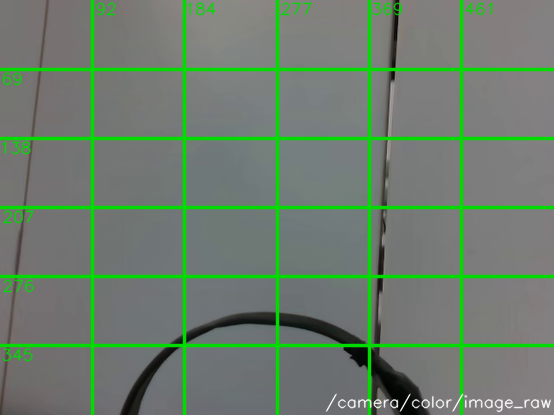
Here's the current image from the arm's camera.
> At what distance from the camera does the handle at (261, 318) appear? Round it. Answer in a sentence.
It's roughly 51 cm from the lens.
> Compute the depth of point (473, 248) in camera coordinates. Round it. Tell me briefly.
Roughly 47 cm from the viewpoint.
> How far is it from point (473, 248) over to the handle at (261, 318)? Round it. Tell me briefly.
Around 21 cm, point to point.
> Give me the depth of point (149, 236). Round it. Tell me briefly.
Roughly 55 cm.
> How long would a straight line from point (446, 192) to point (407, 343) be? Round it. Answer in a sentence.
That's roughly 14 cm.
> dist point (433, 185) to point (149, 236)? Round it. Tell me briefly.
Just about 29 cm.
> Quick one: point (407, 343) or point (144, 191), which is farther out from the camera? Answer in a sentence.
It's point (144, 191).
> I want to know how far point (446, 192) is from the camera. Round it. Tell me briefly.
About 48 cm from the camera.
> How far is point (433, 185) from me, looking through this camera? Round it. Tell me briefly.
Close to 48 cm.
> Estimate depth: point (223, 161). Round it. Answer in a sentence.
It's about 54 cm away.
